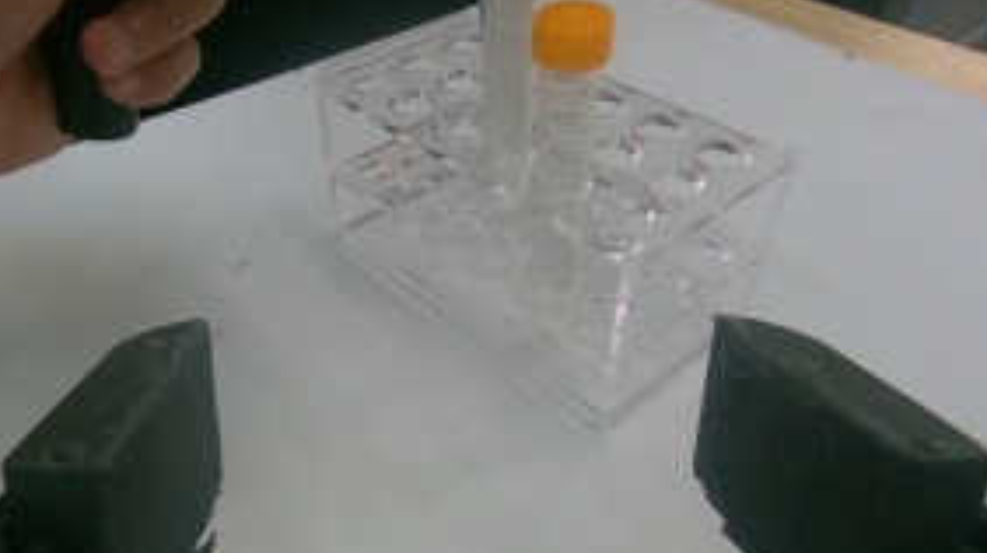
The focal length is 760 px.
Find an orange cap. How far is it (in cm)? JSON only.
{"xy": [572, 19], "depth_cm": 19.5}
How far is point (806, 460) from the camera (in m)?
0.082
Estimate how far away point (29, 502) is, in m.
0.069
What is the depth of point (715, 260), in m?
0.272
